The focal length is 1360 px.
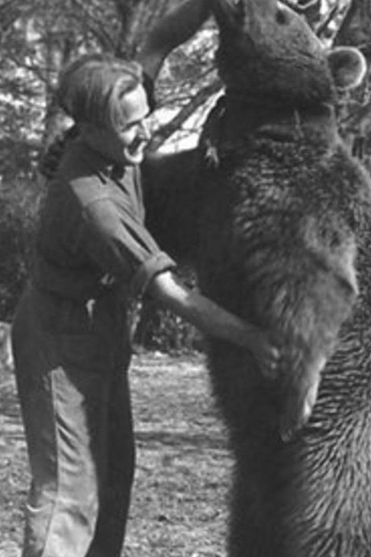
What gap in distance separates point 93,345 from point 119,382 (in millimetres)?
255

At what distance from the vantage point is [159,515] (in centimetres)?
623

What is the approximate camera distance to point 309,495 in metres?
4.02

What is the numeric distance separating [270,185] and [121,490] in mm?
1142

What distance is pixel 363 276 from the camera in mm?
4067

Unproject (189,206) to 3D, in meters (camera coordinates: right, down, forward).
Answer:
(0.01, -0.23, 4.25)

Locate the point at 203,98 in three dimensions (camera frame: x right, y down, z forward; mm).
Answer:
(126, -1252, 9408)

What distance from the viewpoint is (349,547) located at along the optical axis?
13.1ft

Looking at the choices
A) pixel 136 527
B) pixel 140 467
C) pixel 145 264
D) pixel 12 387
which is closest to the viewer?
pixel 145 264

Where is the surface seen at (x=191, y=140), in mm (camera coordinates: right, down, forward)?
(48, -1165, 11470)

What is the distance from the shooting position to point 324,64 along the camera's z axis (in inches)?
163

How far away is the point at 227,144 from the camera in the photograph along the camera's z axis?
13.6 feet

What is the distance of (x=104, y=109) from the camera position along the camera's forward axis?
12.9 feet

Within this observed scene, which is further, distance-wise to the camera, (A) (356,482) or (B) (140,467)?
(B) (140,467)

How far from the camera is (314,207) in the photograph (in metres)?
3.93

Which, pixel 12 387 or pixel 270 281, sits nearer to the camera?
pixel 270 281

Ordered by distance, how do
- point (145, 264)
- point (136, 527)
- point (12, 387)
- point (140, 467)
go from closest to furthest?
1. point (145, 264)
2. point (136, 527)
3. point (140, 467)
4. point (12, 387)

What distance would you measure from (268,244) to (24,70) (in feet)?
42.2

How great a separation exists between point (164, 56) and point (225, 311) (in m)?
1.08

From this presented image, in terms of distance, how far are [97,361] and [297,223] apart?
2.46ft

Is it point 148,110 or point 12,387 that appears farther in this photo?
point 12,387

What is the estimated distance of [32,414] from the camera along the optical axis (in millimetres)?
4090

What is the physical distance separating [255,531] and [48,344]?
35.3 inches
